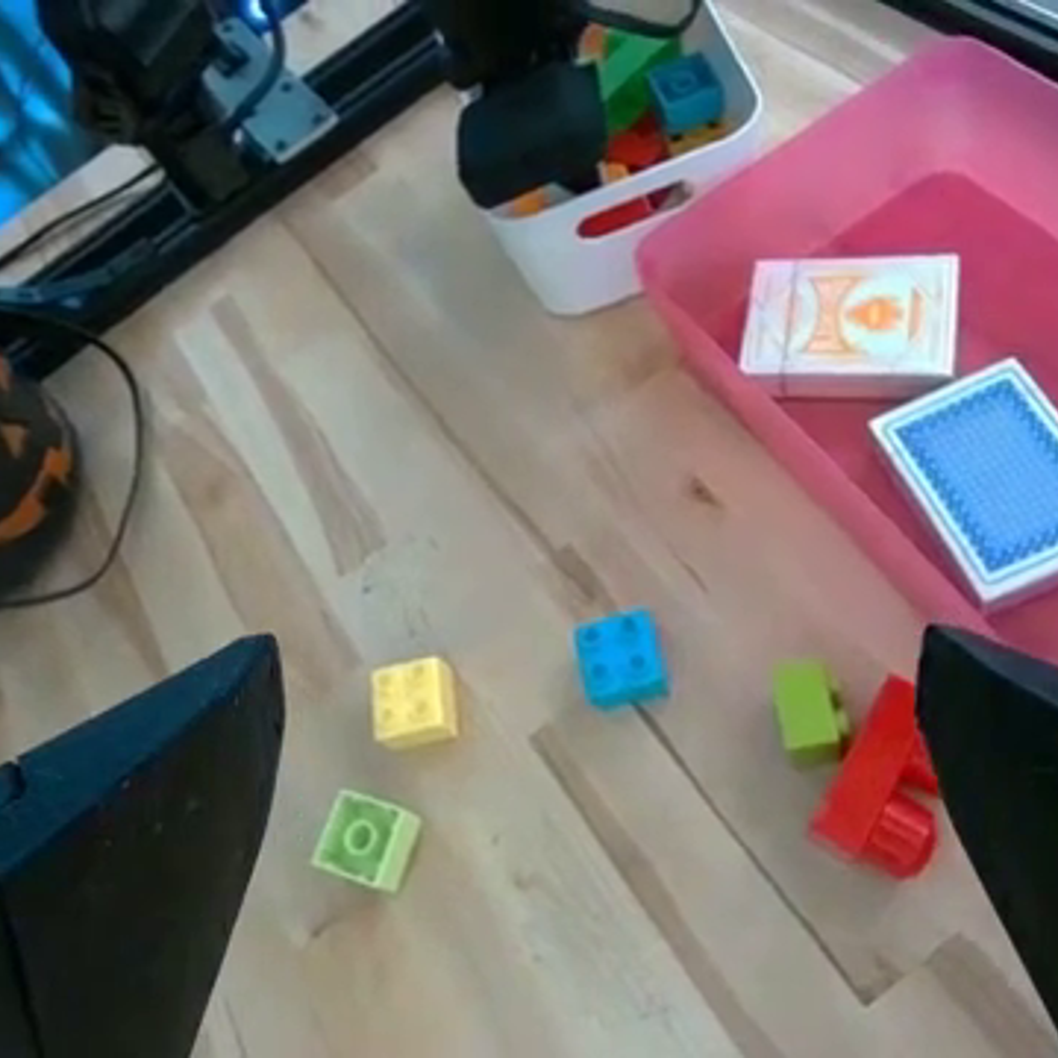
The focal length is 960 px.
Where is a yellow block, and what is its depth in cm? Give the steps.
Location: (415, 700)
Edge pixels: (412, 663), (417, 745)
Size in the image = sqrt((417 - 412)**2 + (745 - 663)**2) = 82 px
Actual size ~ 3.5 cm
Depth = focal length * actual size / size in the image = 960 * 3.5 / 82 = 41.0 cm
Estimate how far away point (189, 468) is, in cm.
54.7
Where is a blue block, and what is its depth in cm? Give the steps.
Location: (618, 650)
Edge pixels: (608, 619), (631, 704)
Size in the image = sqrt((631 - 608)**2 + (704 - 619)**2) = 88 px
Actual size ~ 3.6 cm
Depth = focal length * actual size / size in the image = 960 * 3.6 / 88 = 39.3 cm
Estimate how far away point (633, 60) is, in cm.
49.9
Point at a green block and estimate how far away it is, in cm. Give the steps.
Location: (371, 833)
Edge pixels: (327, 826), (410, 857)
Size in the image = sqrt((410 - 327)**2 + (857 - 826)**2) = 89 px
Actual size ~ 3.7 cm
Depth = focal length * actual size / size in the image = 960 * 3.7 / 89 = 39.9 cm
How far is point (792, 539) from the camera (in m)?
0.41
